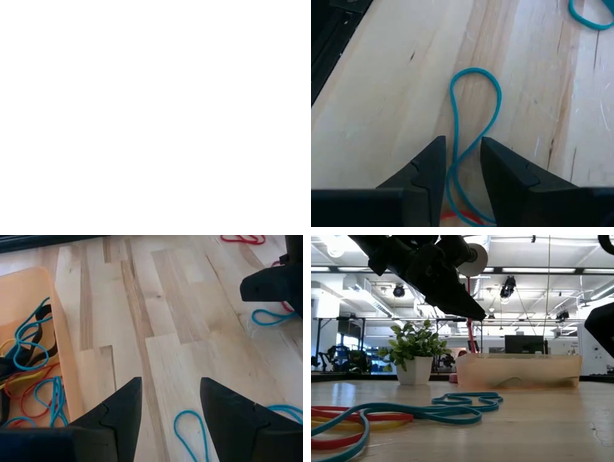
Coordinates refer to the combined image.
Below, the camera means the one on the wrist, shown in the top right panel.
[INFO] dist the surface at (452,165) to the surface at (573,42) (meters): 0.111
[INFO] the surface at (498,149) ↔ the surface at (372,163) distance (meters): 0.065
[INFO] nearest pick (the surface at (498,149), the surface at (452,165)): surface at (498,149)
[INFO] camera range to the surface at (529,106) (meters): 0.123
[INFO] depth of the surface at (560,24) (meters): 0.140
